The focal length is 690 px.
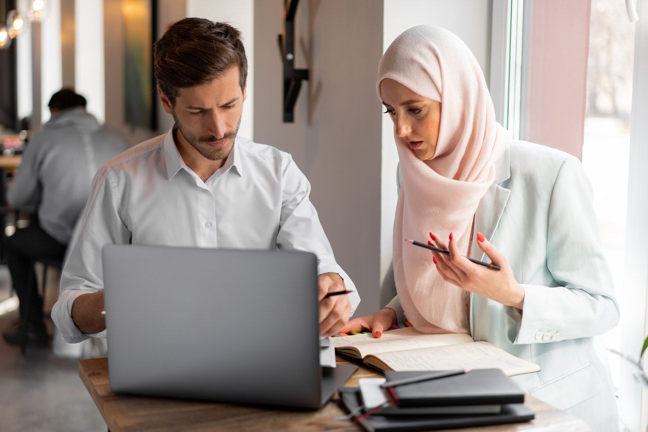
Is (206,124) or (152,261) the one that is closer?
(152,261)

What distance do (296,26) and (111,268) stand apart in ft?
6.50

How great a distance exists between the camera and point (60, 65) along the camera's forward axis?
891 cm

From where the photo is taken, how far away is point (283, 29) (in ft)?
8.80

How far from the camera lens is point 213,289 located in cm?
106

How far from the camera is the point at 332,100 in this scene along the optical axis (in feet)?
8.13

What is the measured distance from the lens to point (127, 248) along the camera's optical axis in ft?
3.58

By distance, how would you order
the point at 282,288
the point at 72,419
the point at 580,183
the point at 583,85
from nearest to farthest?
1. the point at 282,288
2. the point at 580,183
3. the point at 583,85
4. the point at 72,419

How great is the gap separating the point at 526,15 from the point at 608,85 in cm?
42

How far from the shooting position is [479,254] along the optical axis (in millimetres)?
1614

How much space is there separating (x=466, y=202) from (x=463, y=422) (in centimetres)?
67

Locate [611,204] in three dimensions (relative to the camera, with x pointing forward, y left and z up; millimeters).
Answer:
(1794, -749, 29)

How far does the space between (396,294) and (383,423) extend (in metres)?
1.18

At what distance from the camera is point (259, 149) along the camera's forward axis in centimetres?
180

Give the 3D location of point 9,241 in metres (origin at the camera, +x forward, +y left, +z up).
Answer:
(3.92, 1.79, -0.15)

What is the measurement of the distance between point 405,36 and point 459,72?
16 centimetres

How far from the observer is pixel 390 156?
2.07 m

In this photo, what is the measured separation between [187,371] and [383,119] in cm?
115

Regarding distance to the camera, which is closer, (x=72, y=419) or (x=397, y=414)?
(x=397, y=414)

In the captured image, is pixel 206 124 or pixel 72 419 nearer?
pixel 206 124

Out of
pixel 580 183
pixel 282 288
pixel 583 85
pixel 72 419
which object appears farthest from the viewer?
pixel 72 419

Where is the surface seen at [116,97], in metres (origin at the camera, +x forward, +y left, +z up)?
(6.11, 1.84, 1.05)

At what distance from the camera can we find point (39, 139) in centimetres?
390
